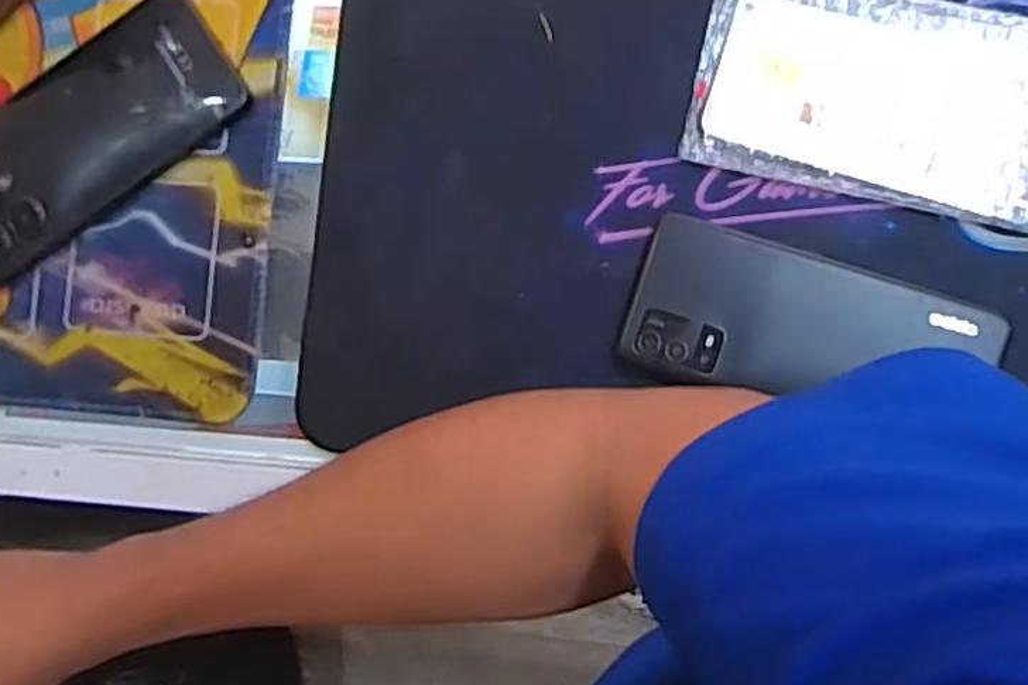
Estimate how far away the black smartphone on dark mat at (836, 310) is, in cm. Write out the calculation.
Opposite edges: (647, 254), (999, 364)
Real size ~ 16.5 cm
Apparent size = sqrt((999 - 647)**2 + (364 - 254)**2) = 369 px
Focal length ~ 850 px
Distance = focal length * real size / apparent size = 850 * 16.5 / 369 = 38.0 cm
